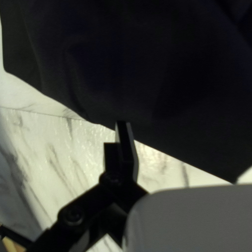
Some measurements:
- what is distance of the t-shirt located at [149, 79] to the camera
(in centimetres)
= 17.5
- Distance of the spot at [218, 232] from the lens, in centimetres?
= 7.1
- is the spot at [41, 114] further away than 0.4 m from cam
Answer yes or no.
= no
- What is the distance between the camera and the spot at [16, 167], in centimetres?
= 38.0
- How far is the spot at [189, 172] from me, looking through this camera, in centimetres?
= 23.8
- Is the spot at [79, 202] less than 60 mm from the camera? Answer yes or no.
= no
